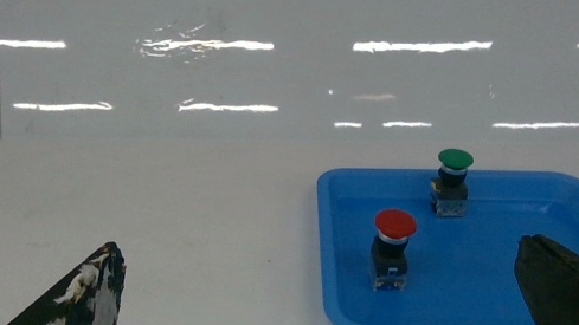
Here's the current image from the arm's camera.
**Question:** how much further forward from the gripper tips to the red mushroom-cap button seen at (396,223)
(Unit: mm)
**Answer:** 258

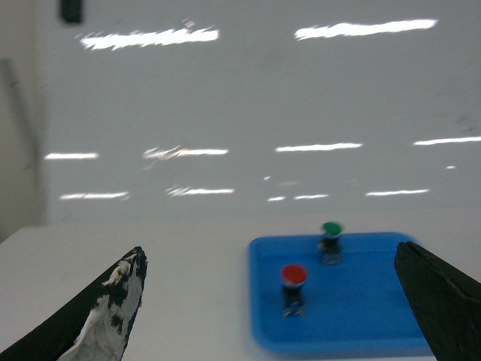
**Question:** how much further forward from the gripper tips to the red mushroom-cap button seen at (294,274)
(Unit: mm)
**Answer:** 230

